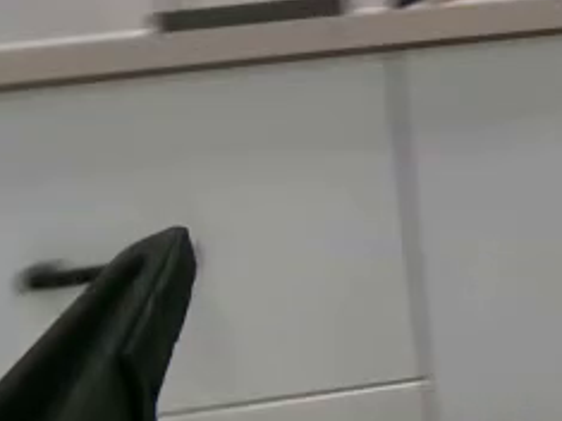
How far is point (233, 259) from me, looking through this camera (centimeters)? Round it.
52 cm

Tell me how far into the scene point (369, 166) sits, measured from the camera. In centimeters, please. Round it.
50 cm

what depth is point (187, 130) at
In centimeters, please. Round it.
51 cm

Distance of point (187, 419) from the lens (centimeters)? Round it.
54 cm

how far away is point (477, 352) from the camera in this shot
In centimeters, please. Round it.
52 cm

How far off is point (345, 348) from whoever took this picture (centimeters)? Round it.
52 cm

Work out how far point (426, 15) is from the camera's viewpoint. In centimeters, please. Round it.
47 cm

